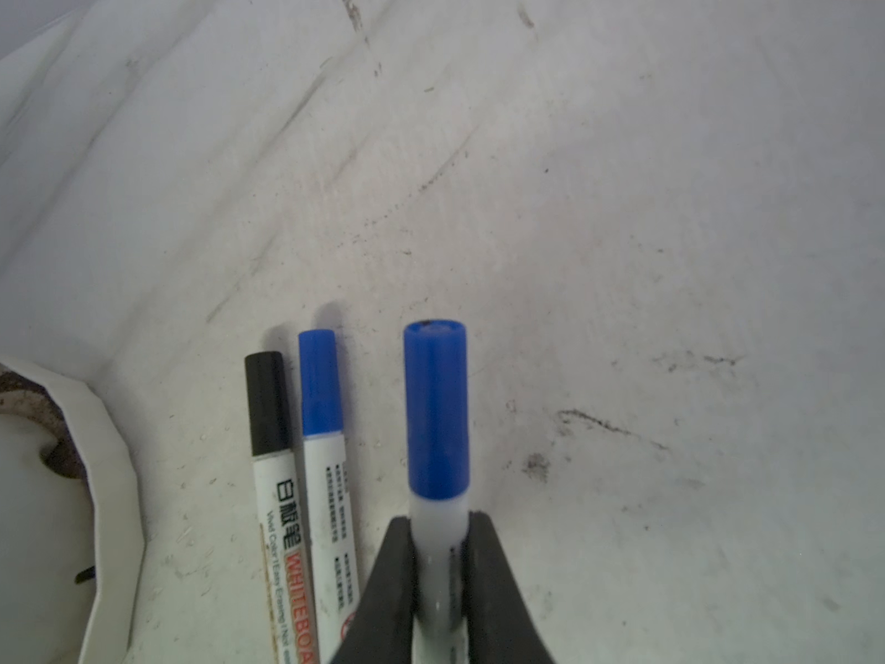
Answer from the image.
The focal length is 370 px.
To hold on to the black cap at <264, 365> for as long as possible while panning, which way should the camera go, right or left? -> left
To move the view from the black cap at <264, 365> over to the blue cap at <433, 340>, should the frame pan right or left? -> right
